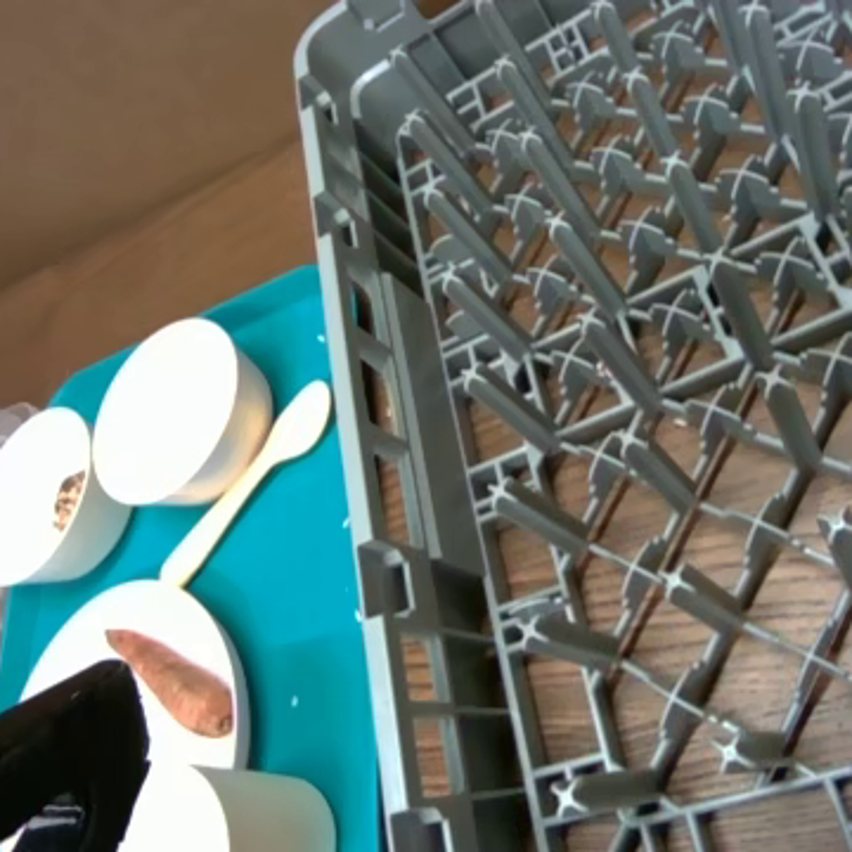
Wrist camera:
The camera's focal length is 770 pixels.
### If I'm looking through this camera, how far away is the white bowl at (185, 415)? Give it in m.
0.459 m.

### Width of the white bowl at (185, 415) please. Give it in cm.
11.6 cm.

